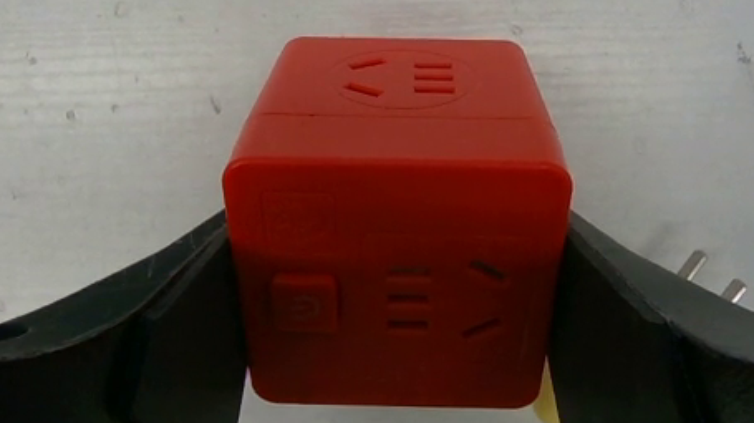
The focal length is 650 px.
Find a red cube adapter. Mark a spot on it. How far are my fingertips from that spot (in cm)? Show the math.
Where the fingertips would meet: at (398, 215), depth ≈ 14.9 cm
Red cube adapter: at (396, 179), depth ≈ 10.3 cm
Ahead = object depth - fingertip depth = 10.3 - 14.9 = -4.6 cm
Right of the fingertips ≈ 0.0 cm
Down from the fingertips ≈ -1.1 cm
Total distance = √(ahead² + right² + down²) = √((-4.6)² + 0.0² + (-1.1)²) = 4.7 cm
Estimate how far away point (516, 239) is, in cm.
10.9
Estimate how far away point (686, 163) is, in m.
0.188
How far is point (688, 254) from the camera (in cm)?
18.9
